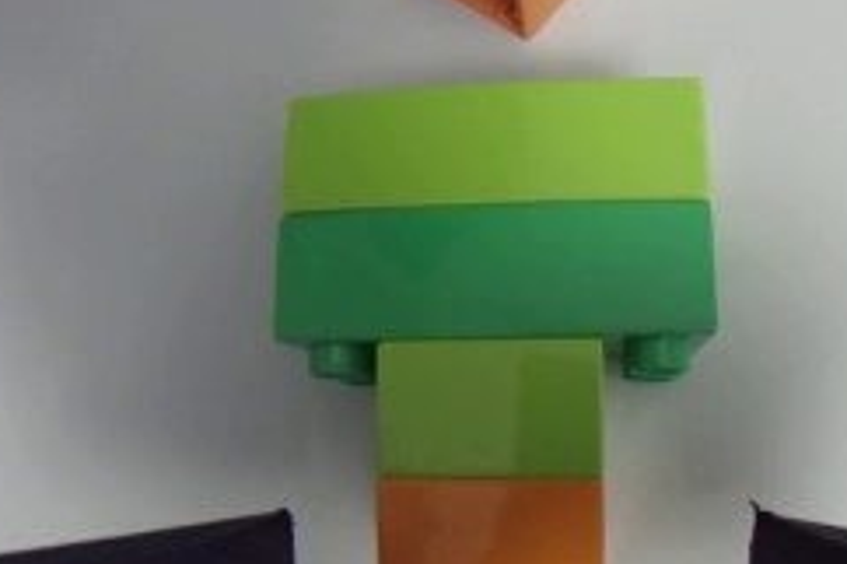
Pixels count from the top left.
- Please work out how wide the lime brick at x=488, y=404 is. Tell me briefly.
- The estimated width of the lime brick at x=488, y=404 is 0.018m.
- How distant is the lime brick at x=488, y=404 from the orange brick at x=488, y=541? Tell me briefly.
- The Euclidean distance from the orange brick at x=488, y=541 to the lime brick at x=488, y=404 measures 0.019m.
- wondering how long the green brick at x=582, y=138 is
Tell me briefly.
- Judging from the image, the green brick at x=582, y=138 is about 0.062m long.
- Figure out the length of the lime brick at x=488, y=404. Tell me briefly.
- The physical length of the lime brick at x=488, y=404 comes to roughly 0.030m.
